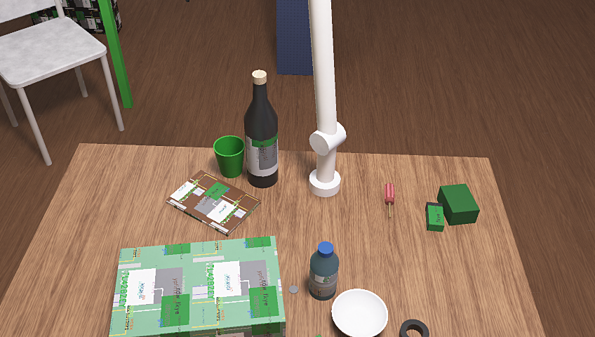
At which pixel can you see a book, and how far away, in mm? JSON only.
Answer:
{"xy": [213, 202], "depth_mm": 1294}

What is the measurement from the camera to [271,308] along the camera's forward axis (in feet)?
3.39

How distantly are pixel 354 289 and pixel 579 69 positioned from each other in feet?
9.15

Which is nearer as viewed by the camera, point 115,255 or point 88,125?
point 115,255

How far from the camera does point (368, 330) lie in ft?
3.50

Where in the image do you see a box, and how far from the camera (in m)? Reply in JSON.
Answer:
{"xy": [458, 204], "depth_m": 1.254}

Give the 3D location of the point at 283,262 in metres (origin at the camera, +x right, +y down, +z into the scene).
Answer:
(-0.031, 0.200, 1.183)

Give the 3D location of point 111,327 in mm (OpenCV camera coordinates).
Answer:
(-332, 285, 999)

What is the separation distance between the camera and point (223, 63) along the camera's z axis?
3249 mm

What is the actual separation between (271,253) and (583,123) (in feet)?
7.81

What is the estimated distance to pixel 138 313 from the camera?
40.18 inches

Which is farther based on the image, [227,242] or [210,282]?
[227,242]

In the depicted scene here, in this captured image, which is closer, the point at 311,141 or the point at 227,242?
the point at 227,242

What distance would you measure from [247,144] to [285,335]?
0.44 metres

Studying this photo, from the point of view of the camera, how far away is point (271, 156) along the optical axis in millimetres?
1283

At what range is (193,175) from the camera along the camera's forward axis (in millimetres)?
1371

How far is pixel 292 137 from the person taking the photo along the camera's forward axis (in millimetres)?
2773

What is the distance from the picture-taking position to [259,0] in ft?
12.58

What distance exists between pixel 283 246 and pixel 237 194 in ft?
0.60
